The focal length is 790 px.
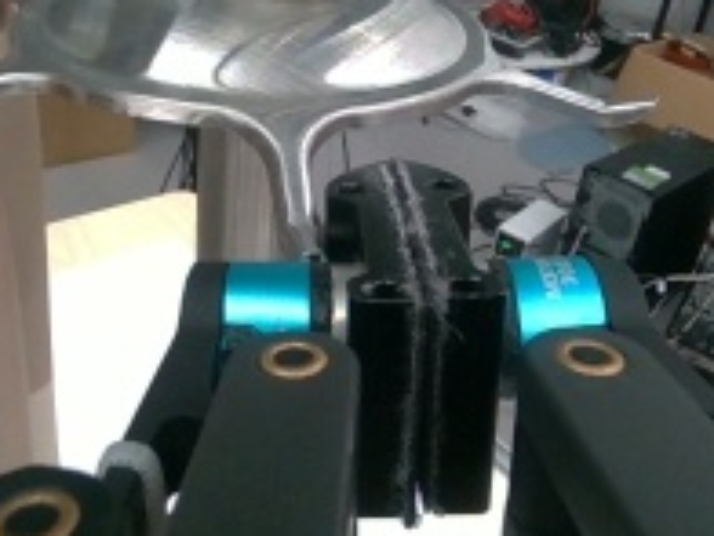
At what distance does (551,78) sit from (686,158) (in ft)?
3.926

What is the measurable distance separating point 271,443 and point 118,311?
24.80 inches

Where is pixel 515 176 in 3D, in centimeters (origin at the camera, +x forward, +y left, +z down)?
(235.4, -46.4, -27.2)

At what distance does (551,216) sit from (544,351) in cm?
185.3

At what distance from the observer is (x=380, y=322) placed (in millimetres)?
84

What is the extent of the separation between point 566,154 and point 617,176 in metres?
0.905

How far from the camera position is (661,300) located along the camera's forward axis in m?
1.723

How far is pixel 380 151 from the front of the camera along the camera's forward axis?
2.396m

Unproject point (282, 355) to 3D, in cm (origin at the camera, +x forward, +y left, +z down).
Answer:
(7.2, 0.7, 0.8)

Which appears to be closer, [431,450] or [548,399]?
[548,399]

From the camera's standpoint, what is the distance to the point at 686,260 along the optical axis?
1834 mm

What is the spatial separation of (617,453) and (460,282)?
0.029 meters

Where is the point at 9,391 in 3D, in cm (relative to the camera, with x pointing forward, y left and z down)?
(13.2, 5.9, 2.1)

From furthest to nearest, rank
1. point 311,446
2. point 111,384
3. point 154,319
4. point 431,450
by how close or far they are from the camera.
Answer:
point 154,319, point 111,384, point 431,450, point 311,446

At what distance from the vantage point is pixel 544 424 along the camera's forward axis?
2.73 inches

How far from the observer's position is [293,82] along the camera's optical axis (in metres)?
0.104

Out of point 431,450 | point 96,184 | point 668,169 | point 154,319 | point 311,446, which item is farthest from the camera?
point 96,184

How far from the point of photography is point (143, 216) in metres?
0.791

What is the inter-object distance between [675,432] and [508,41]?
292.4cm

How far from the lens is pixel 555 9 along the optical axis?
3.081 metres

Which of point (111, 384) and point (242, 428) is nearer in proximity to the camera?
point (242, 428)

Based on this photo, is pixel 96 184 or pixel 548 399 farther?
pixel 96 184

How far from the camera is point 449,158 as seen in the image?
7.889ft
